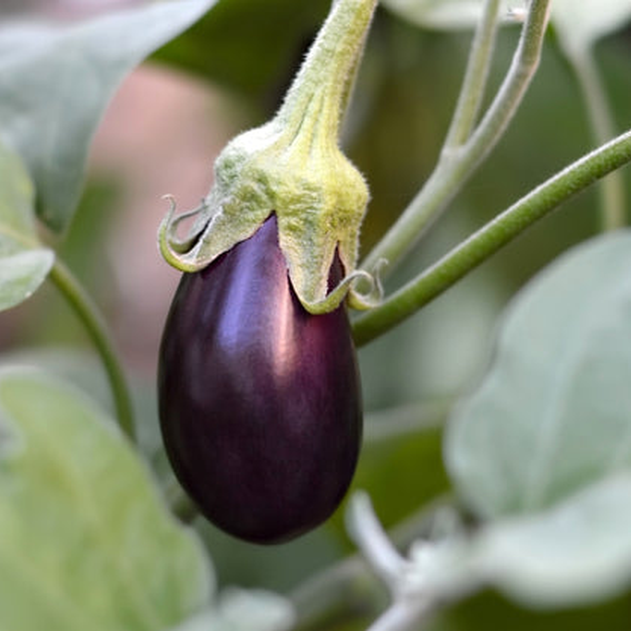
I'd like the distance from the camera to the plant stem at (x=533, y=212). Looks like 46.9 cm.
Work out how far the curled calyx tip at (x=170, y=241) is from the camera's viewpoint. 46.9 cm, roughly.
